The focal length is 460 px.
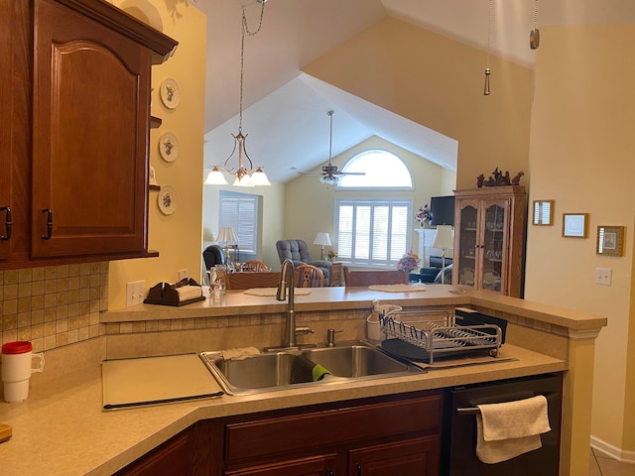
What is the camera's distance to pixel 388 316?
2.14 metres

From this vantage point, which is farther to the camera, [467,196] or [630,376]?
[467,196]

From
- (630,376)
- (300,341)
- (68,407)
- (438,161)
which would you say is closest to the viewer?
(68,407)

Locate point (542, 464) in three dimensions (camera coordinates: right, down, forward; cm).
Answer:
(93, 93, 191)

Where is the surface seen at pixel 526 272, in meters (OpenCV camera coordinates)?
(1.71, 0.28, 3.79)

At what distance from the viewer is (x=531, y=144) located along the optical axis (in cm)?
368

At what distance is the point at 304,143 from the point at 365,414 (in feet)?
25.7

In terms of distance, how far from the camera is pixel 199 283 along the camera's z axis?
90.4 inches

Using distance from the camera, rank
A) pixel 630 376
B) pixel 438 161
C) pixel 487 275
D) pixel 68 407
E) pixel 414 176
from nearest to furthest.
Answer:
1. pixel 68 407
2. pixel 630 376
3. pixel 487 275
4. pixel 438 161
5. pixel 414 176

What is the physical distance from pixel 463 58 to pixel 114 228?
4.25 metres

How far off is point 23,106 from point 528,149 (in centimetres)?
448

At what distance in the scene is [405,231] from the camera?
1005 cm

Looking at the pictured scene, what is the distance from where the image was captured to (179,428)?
1.34 meters

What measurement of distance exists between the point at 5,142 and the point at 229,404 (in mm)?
959

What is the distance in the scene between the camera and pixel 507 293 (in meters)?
4.45

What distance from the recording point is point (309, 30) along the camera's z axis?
455cm

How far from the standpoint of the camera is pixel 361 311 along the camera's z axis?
2303 mm

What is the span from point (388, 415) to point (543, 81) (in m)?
3.00

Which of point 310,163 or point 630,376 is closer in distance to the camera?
point 630,376

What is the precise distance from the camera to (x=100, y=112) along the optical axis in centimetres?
141

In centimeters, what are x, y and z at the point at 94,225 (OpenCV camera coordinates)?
(-67, -4, 140)

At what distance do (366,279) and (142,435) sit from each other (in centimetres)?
208

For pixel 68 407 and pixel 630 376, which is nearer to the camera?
pixel 68 407
